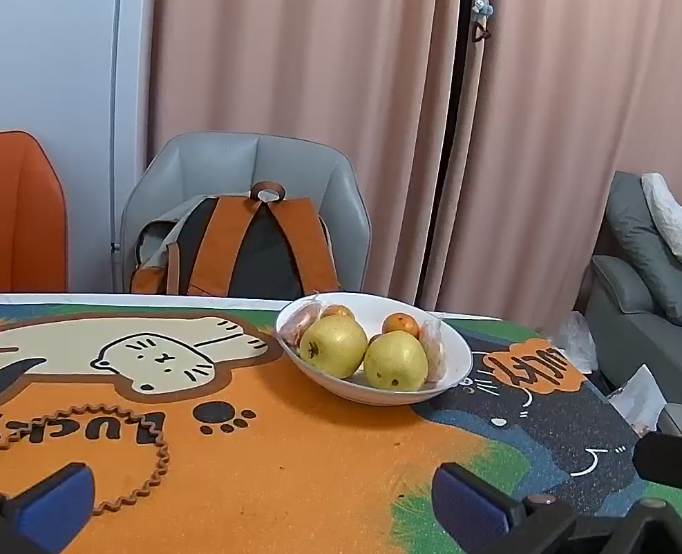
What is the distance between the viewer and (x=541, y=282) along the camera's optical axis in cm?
210.2

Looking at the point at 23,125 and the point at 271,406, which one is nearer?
the point at 271,406

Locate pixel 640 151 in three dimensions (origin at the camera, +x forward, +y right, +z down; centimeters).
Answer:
(206.7, 141.2, -62.0)

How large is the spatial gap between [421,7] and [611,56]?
34.90 inches

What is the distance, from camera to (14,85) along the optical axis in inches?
37.26

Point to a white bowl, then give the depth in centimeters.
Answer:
(455, 368), 52.1 centimeters

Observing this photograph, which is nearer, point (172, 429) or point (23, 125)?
point (172, 429)

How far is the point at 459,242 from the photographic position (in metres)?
1.899

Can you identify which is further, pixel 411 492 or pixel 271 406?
pixel 271 406

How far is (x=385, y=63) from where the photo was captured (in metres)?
1.619

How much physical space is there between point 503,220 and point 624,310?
26.27 inches

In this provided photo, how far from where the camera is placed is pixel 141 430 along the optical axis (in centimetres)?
38.9

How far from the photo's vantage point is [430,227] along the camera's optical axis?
187.9 cm

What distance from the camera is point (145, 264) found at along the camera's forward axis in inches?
33.87

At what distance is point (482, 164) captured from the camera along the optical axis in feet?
5.883

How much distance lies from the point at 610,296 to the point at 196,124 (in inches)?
70.14

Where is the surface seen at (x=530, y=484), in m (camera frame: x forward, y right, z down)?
(0.409, 0.174, 0.177)

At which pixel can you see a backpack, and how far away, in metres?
[244,251], 0.882 metres

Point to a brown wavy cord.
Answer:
(164, 454)

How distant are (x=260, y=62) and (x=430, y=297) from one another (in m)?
1.052
